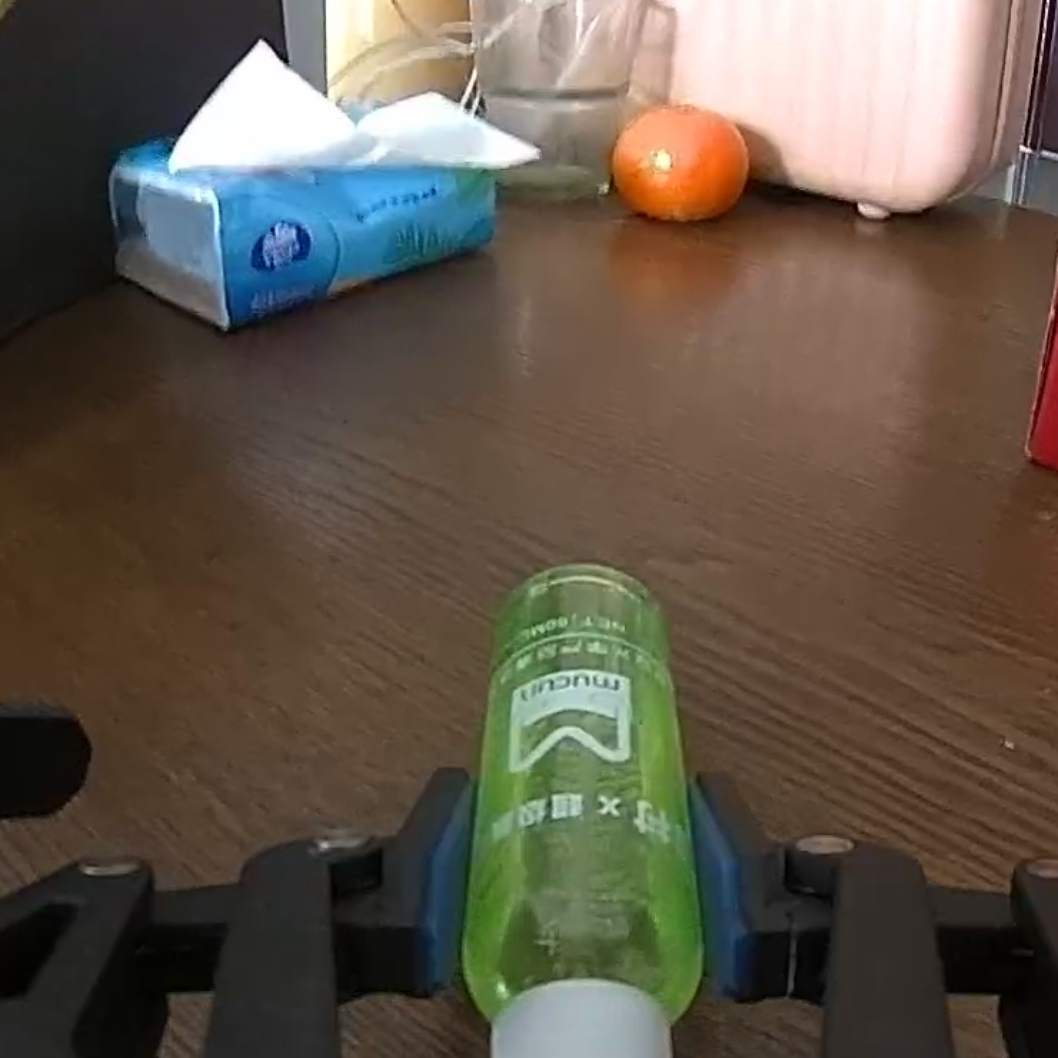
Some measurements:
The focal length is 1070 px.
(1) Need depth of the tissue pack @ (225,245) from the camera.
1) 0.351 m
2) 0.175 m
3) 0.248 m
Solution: 1)
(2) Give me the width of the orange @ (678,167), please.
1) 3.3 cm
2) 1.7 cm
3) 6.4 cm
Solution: 3)
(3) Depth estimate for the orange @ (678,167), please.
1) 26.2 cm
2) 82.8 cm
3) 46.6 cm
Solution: 3)
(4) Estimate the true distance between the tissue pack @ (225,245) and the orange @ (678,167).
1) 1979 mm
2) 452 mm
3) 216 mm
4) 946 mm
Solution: 3)
